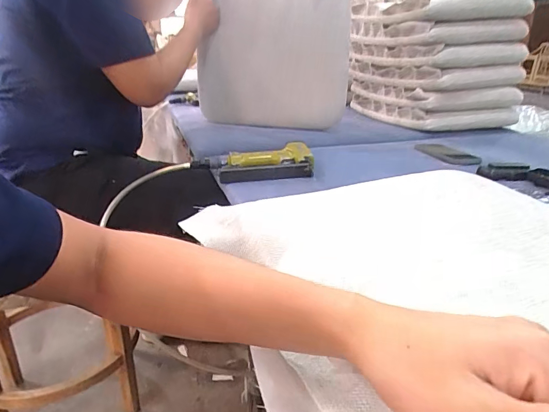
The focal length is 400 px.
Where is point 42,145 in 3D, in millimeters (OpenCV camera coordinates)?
(-507, -131, 884)

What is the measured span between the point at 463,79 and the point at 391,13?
27.8cm

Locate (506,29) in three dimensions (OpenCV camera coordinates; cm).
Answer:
(66.4, -50.3, 112.1)

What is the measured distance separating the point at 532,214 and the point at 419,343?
1.163ft

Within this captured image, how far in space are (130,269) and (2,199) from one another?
102mm

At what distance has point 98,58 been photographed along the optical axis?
88.1 centimetres

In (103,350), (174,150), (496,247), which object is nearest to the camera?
(496,247)

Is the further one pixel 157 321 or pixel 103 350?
pixel 103 350

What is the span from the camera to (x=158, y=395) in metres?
1.22

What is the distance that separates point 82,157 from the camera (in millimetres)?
890

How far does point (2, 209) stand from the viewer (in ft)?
0.92

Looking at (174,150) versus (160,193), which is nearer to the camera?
(160,193)

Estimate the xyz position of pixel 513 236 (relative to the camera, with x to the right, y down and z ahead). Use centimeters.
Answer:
(25.0, 3.2, 41.0)

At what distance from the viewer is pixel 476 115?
3.816ft

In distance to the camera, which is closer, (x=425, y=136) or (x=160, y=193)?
(x=160, y=193)

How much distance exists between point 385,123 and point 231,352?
93.9 centimetres

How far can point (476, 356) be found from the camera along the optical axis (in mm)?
182

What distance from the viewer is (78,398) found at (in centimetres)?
120.2

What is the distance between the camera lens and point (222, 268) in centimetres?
29.3

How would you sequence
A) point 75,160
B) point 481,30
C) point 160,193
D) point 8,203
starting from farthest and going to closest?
point 481,30
point 75,160
point 160,193
point 8,203

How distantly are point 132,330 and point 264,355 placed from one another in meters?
0.85

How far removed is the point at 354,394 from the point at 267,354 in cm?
11.4

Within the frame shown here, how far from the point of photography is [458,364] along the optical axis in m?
0.18
